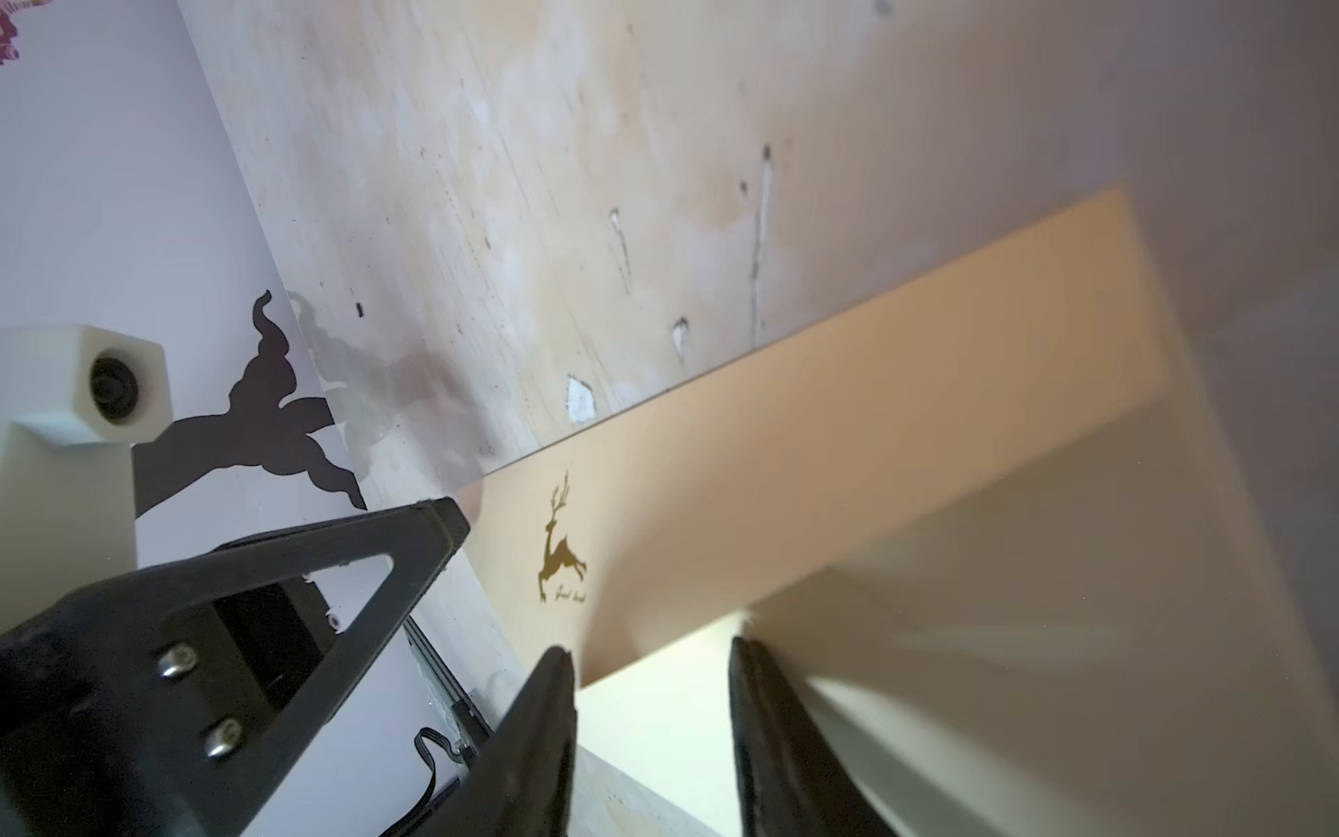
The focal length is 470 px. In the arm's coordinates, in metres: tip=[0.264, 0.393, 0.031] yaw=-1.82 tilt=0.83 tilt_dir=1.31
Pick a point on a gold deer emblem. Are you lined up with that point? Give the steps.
Gold deer emblem: pixel (559, 556)
Where the gripper would land, going straight down: (699, 631)
Gap right in the image ≈ -0.054 m
Gap up in the image ≈ -0.015 m (measured parallel to the ground, though from here the point appears above the landing spot)
Image right, in the arm's axes = (cos(yaw), sin(yaw)) = (cos(-1.82), sin(-1.82)) = (-0.247, -0.969)
Image up, in the arm's axes = (-sin(yaw), cos(yaw)) = (0.969, -0.247)
Move = gap right · image right + gap up · image up = -0.054 · (-0.247, -0.969) + (-0.015) · (0.969, -0.247) = (-0.001, 0.056) m
Target = tip + move = (0.264, 0.393) + (-0.001, 0.056) = (0.263, 0.449) m
Length of the move = √((-0.001)² + 0.056²) = 0.056 m
Lined up (within 0.02 m)? 0.056 ≥ 0.02, so no
